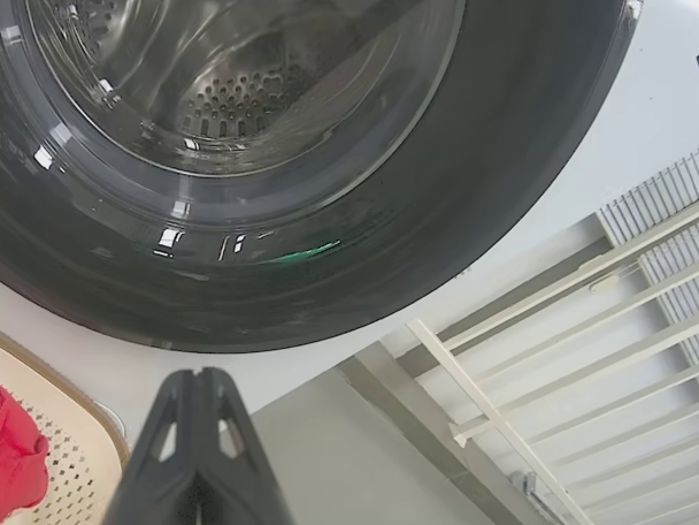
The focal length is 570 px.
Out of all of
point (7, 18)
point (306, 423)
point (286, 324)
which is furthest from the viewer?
point (306, 423)

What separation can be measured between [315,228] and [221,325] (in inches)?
3.99

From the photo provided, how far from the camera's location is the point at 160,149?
1.326 feet

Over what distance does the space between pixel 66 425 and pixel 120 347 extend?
0.098 meters

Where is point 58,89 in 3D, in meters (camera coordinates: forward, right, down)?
(0.354, -0.195, -0.121)

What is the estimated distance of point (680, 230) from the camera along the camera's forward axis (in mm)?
1451

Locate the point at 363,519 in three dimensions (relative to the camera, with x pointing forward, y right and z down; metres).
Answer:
(1.107, 0.031, 0.500)

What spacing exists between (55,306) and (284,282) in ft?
0.566

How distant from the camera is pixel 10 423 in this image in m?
0.357

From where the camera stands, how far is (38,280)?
1.203 ft

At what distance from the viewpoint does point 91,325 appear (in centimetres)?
39.3

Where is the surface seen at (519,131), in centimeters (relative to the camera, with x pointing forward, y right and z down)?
(38.4, 10.0, -7.9)

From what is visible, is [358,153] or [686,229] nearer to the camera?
[358,153]

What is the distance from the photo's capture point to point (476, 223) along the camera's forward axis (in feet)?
1.347

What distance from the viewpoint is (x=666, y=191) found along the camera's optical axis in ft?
4.726

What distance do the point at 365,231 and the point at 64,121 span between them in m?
0.226

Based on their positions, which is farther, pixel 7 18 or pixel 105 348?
pixel 105 348

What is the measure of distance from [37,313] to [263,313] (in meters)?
0.199

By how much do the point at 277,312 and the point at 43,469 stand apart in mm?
220

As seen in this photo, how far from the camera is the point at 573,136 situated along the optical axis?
1.267 ft

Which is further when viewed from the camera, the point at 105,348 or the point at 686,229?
the point at 686,229

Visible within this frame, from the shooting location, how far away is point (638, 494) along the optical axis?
1930 mm

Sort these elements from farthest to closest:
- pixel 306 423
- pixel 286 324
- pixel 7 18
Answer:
pixel 306 423
pixel 286 324
pixel 7 18
